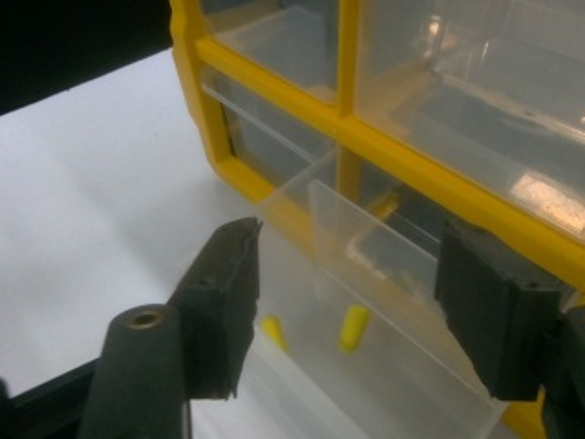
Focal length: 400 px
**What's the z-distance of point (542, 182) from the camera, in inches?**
5.2 inches.

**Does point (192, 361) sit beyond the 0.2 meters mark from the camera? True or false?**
False.

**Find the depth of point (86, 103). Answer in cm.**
42.5 centimeters.

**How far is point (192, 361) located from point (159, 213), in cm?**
26.4 centimeters.

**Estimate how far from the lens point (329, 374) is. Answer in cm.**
22.7 centimeters.

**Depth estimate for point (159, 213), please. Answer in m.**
0.319 meters.

